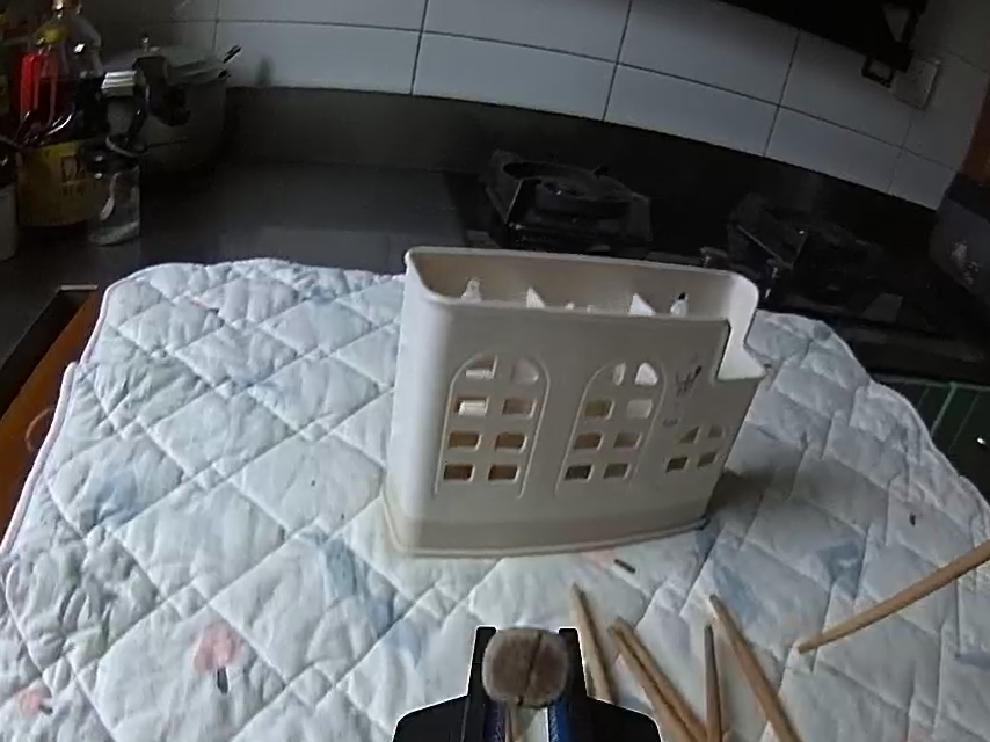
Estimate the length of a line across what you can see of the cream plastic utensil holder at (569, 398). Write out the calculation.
Physical size ≈ 15.5 cm
Opposite edges: (565, 548), (585, 256)
Size in pixels = √((585 − 565)² + (548 − 256)²) = 293 px
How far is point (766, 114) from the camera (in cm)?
115.1
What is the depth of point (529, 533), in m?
0.374
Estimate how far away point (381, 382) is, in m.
0.493
